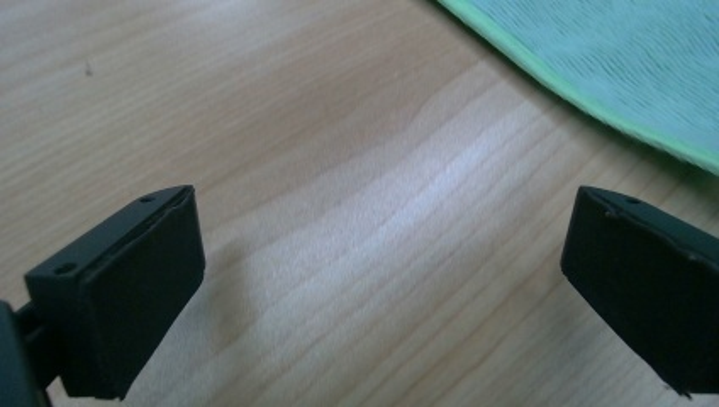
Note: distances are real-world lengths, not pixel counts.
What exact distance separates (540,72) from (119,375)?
0.495 ft

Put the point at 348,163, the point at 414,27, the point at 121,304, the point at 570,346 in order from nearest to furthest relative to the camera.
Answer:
the point at 121,304 → the point at 570,346 → the point at 348,163 → the point at 414,27

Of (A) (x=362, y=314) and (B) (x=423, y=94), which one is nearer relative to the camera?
(A) (x=362, y=314)

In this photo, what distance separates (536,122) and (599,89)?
30 mm

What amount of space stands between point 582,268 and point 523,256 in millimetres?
25

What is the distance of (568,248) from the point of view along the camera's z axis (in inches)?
3.39

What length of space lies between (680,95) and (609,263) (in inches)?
3.94

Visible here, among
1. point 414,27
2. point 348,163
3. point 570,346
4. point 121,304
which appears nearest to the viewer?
point 121,304

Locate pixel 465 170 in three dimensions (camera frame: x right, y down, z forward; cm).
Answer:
(3.4, -1.1, 11.9)

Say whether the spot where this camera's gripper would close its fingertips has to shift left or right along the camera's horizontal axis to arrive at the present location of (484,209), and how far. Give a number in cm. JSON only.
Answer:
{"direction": "right", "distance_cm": 3.4}

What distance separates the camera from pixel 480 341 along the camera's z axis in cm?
9.8

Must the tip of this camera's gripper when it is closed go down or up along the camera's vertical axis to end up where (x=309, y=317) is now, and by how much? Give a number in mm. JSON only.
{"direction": "down", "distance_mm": 36}

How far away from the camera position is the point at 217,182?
11.6 centimetres

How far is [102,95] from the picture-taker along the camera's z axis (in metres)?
0.129

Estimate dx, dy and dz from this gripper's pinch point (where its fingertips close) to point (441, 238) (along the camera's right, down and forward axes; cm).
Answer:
(2.0, 1.5, 0.2)

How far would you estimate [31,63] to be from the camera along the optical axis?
13.4 centimetres

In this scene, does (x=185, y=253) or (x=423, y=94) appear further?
(x=423, y=94)

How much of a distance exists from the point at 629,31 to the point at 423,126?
98mm

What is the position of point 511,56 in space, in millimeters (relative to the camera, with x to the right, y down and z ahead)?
(57, -56, 138)

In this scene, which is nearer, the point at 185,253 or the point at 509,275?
the point at 185,253

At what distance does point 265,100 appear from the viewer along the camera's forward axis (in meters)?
0.129

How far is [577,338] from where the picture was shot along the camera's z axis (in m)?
0.099

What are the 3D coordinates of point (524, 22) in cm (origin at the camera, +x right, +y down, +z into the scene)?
(6.6, -7.2, 14.6)

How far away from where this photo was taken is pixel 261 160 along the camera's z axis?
0.391 ft

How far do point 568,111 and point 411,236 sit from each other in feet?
0.246

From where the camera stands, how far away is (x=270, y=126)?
12.5 cm

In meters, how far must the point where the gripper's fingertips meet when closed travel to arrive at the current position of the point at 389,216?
0.010
